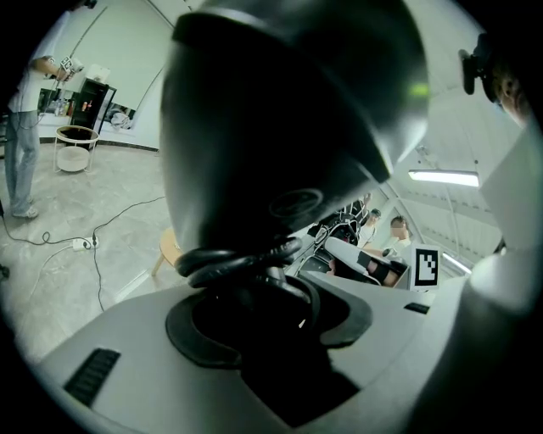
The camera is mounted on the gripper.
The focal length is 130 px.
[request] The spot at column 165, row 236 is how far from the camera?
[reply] Roughly 0.632 meters
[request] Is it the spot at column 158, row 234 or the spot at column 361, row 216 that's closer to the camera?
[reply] The spot at column 361, row 216
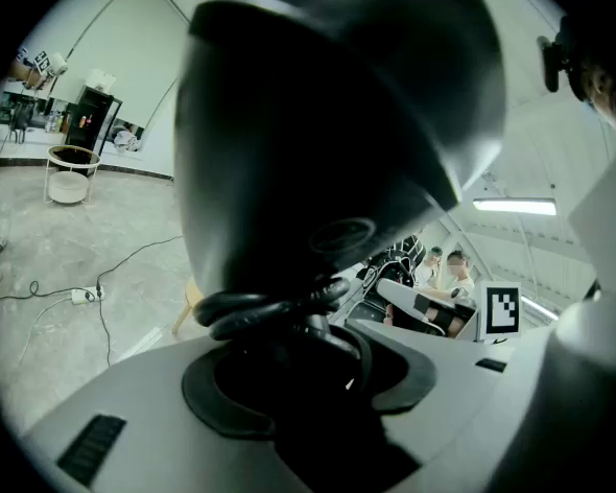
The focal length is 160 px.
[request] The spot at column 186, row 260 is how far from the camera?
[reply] Roughly 1.327 meters
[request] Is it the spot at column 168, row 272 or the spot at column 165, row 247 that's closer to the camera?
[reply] The spot at column 168, row 272
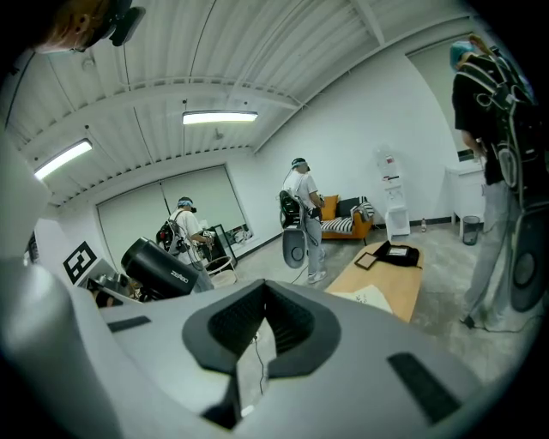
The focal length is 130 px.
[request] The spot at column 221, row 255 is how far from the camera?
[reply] Roughly 2.588 meters
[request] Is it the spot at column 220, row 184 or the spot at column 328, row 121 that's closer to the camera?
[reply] The spot at column 328, row 121
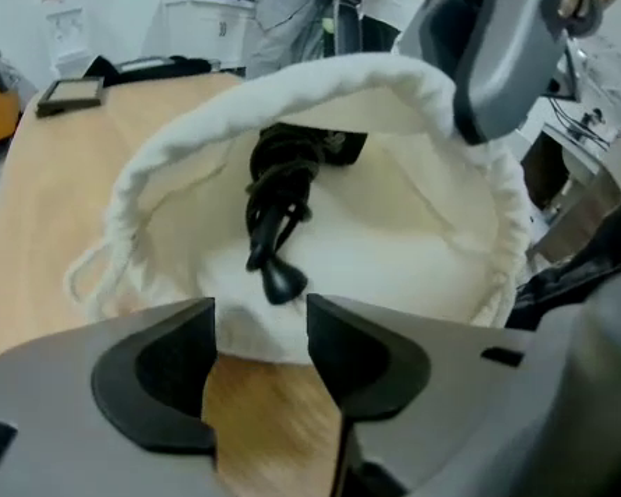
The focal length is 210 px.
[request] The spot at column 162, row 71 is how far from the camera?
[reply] Roughly 0.286 meters
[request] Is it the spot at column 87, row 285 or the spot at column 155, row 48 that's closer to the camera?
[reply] The spot at column 87, row 285
